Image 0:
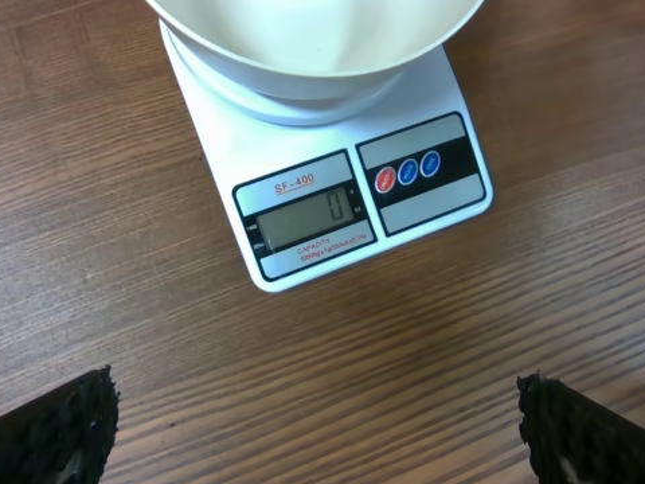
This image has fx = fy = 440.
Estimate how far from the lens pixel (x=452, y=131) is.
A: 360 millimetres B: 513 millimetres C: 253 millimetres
C: 253 millimetres
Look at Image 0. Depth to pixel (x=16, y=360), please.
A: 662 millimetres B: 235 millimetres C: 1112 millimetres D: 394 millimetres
B: 235 millimetres
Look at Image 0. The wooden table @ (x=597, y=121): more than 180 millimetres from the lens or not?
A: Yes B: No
A: Yes
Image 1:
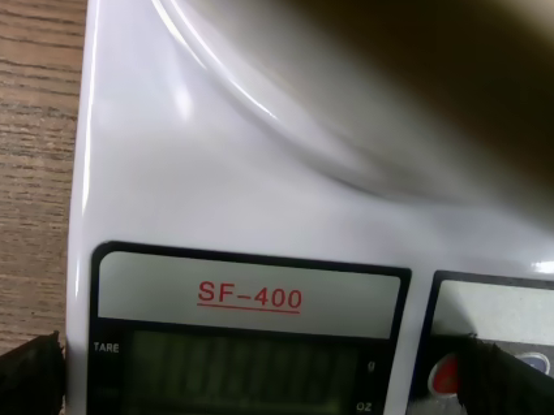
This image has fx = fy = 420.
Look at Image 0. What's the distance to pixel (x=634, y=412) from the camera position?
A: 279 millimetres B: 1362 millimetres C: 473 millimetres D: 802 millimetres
A: 279 millimetres
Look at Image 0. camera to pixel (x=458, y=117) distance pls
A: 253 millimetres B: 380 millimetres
A: 253 millimetres
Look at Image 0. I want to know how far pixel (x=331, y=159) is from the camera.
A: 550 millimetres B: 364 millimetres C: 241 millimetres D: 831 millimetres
C: 241 millimetres
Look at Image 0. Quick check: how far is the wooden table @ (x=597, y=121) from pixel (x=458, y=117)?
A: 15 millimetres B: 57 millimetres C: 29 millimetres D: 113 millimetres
D: 113 millimetres
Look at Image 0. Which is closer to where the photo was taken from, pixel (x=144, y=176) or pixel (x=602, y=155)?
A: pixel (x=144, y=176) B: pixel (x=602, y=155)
A: pixel (x=144, y=176)
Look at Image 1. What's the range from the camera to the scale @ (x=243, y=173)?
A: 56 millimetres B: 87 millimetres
B: 87 millimetres
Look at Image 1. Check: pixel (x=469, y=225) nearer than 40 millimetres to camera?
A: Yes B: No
B: No
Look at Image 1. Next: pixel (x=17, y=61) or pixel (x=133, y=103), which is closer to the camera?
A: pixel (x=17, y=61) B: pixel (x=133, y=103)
B: pixel (x=133, y=103)
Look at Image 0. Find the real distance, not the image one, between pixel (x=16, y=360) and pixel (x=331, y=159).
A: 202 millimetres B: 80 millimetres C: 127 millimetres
A: 202 millimetres
